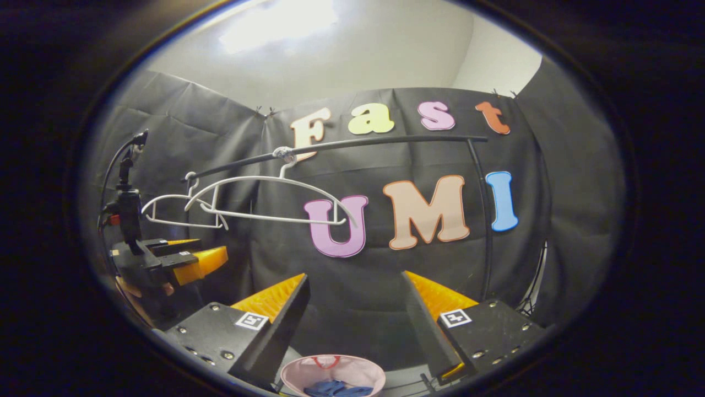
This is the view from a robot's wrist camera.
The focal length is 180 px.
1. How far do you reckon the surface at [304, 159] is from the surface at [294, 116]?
17.0 in
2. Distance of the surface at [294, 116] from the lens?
39.7 in
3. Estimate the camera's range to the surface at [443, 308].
3.2 in
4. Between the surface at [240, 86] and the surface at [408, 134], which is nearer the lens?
the surface at [408, 134]
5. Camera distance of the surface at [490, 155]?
26.9 in
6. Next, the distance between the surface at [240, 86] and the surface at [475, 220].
92.5 in
